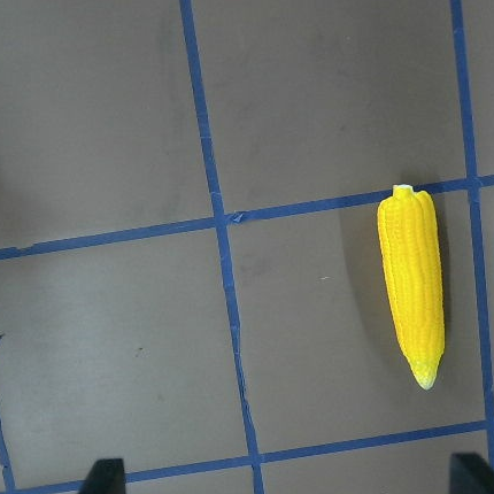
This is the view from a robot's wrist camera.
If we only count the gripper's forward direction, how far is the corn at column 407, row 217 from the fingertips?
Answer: 30.2 cm ahead.
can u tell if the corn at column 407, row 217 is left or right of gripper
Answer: Right.
